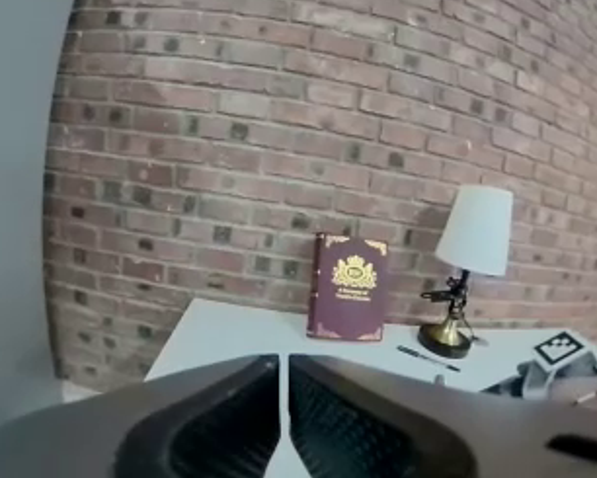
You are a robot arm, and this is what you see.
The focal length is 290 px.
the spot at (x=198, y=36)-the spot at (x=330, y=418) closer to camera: The spot at (x=330, y=418).
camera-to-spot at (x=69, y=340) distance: 69 cm.
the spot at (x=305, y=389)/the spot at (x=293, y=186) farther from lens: The spot at (x=293, y=186).
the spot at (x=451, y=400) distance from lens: 7 cm.
